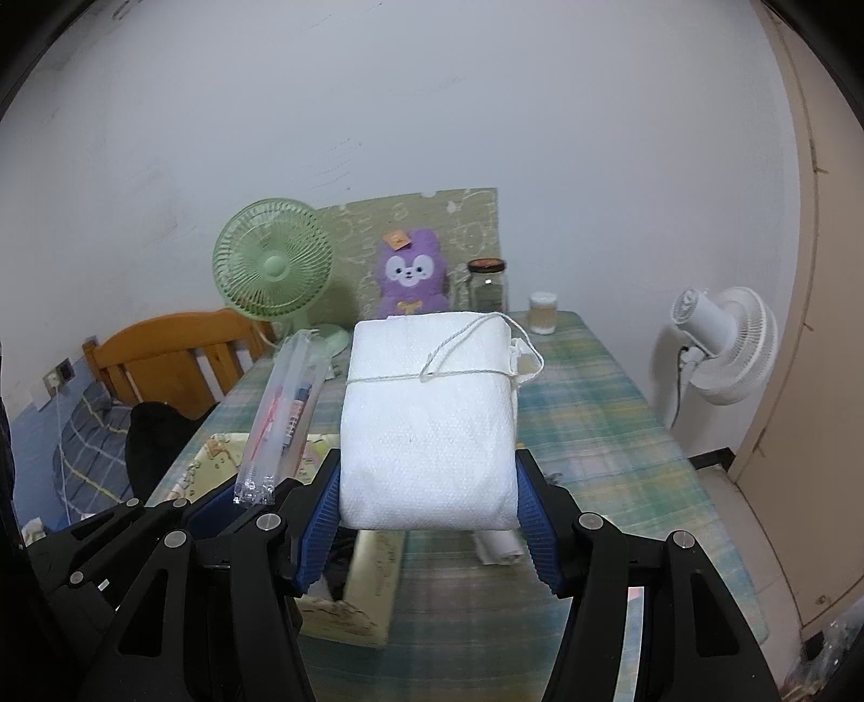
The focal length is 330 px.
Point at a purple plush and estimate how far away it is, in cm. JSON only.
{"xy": [412, 271], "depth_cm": 62.7}
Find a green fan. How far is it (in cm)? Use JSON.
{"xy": [274, 252], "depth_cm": 48.3}
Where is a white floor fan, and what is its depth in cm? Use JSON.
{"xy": [706, 318], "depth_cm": 51.8}
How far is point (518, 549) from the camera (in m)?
0.251
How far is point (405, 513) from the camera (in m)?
0.104
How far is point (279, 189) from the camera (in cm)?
61.0
